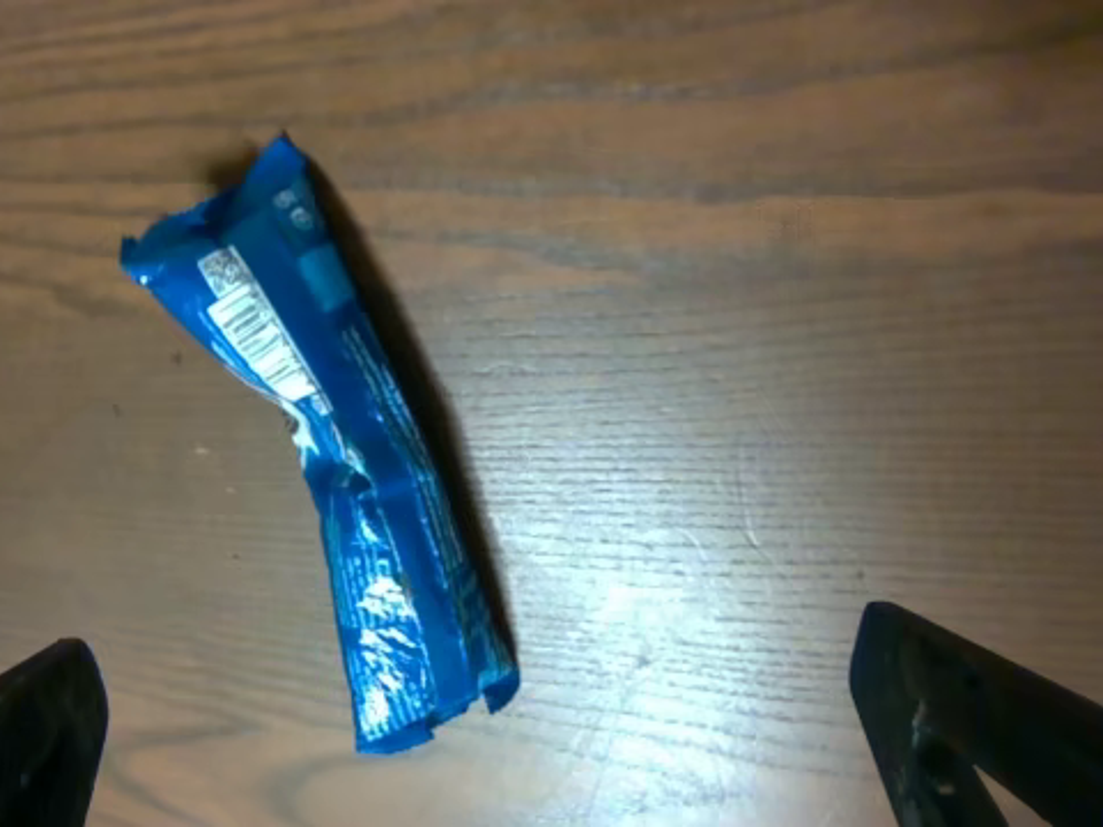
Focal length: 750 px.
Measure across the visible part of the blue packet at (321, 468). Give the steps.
Actual size ≈ 18.1 cm
Edges: (208, 201), (432, 727)
Size in the image = √((432 - 208)² + (727 - 201)²) = 572 px
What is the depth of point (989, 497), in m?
0.202
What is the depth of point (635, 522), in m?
0.236
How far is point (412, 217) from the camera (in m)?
0.223
